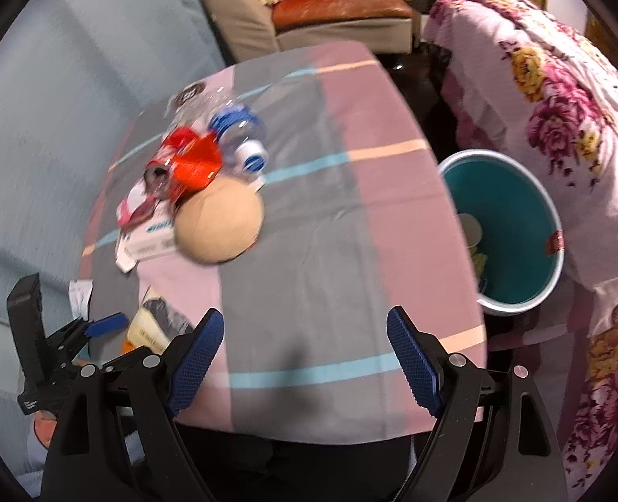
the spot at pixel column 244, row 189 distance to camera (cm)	24
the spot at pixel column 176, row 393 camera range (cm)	6
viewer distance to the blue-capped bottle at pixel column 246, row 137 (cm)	25
